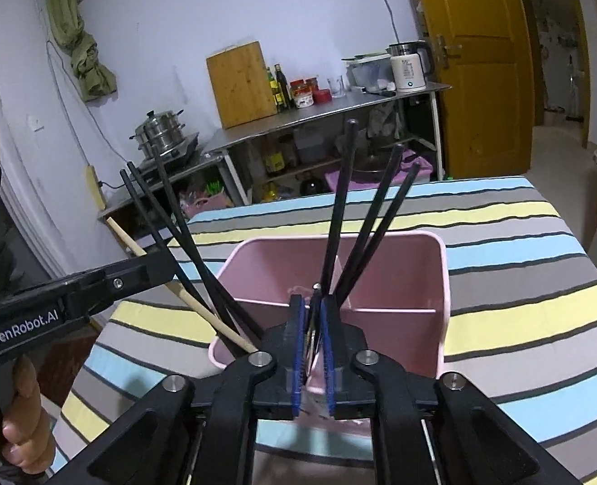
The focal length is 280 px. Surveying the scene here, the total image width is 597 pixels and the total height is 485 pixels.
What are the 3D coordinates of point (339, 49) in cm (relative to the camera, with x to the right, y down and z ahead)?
(21.7, -107.2, 127.4)

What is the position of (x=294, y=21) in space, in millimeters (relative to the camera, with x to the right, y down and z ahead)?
(-37, -1199, 1162)

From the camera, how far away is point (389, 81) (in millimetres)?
1176

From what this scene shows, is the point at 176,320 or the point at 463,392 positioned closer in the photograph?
the point at 463,392

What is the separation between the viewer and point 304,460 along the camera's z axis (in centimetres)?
18.3

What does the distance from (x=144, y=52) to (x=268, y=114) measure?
862 millimetres

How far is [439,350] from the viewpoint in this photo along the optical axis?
12.7 cm

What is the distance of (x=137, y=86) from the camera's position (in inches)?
48.41

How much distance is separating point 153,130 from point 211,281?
49.57 inches

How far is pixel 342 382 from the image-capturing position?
2.83 inches

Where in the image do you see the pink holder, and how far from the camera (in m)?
[441, 292], 0.132 m

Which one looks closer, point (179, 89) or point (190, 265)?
point (190, 265)

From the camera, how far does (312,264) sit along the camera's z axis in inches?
8.09

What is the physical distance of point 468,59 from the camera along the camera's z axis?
102.5cm

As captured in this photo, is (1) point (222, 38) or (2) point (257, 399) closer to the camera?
(2) point (257, 399)

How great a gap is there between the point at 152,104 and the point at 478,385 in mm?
1769

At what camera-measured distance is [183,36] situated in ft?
3.706

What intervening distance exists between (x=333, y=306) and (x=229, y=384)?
0.055m
